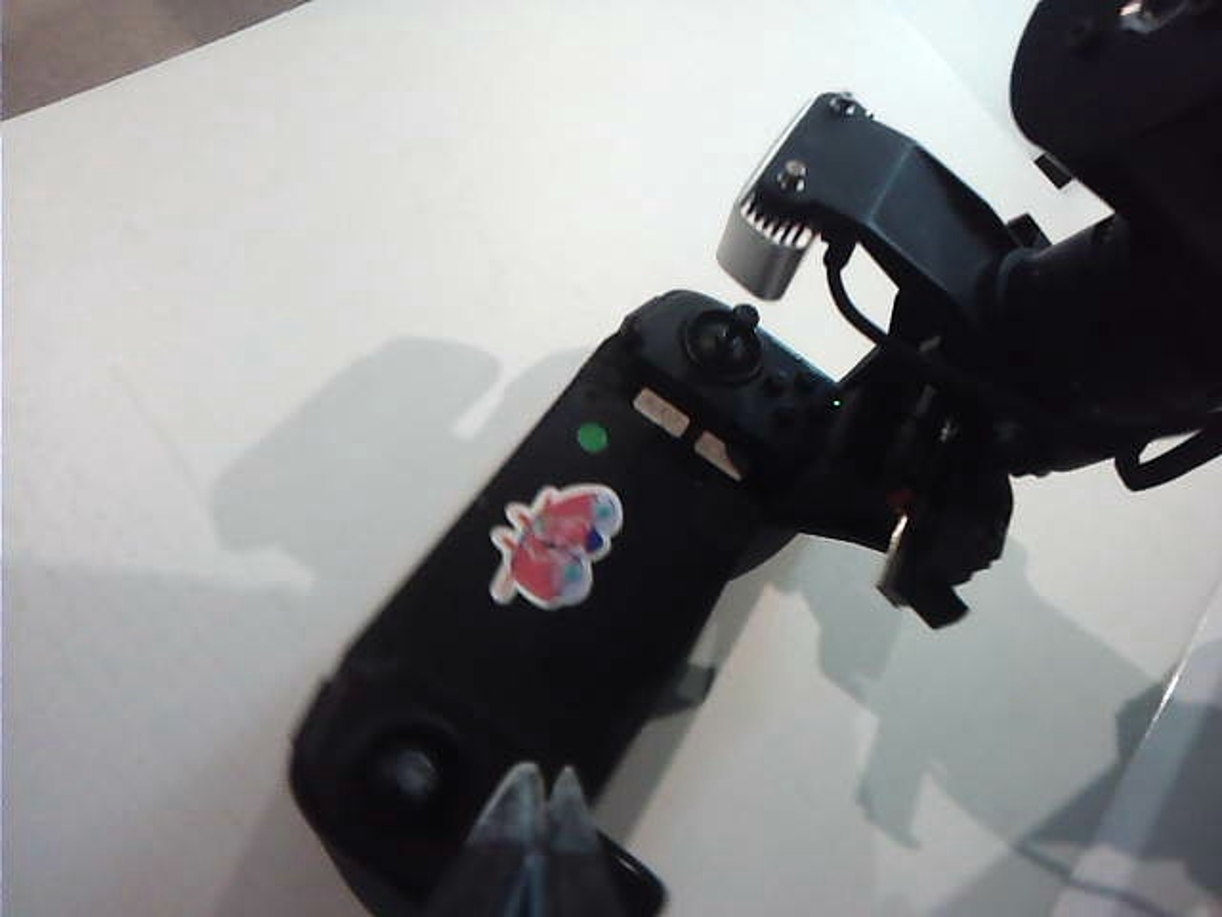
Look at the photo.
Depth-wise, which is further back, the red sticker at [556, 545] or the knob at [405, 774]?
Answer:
The red sticker
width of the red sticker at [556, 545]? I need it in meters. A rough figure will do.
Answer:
0.04m
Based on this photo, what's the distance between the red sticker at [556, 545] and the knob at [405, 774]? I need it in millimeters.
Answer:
79mm
